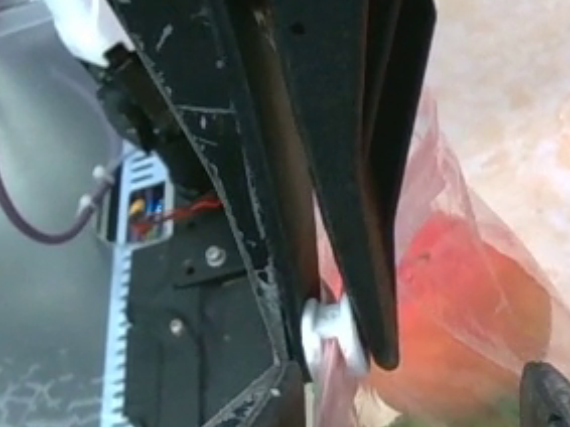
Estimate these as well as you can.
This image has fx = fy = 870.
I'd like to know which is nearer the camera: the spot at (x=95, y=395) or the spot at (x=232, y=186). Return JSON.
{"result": "spot at (x=232, y=186)"}

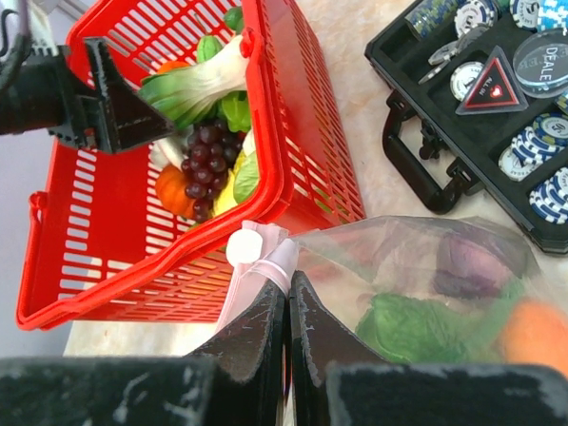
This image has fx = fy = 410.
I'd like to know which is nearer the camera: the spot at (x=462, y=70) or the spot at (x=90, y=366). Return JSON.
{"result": "spot at (x=90, y=366)"}

